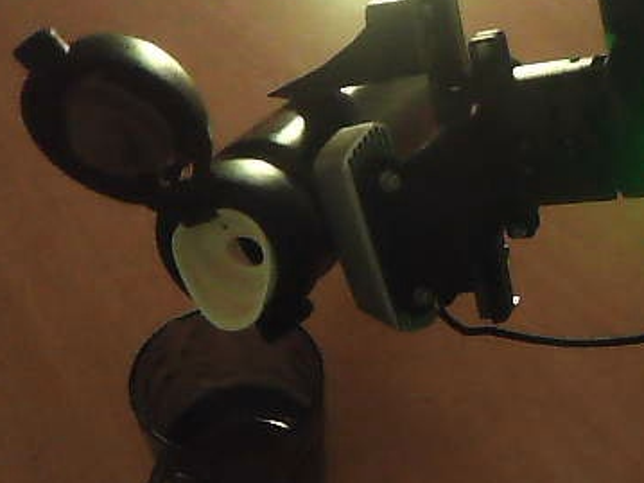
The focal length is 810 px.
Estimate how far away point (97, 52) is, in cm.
24.9
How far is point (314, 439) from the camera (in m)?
0.344
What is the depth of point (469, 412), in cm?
44.2
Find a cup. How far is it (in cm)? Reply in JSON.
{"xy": [225, 403], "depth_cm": 39.0}
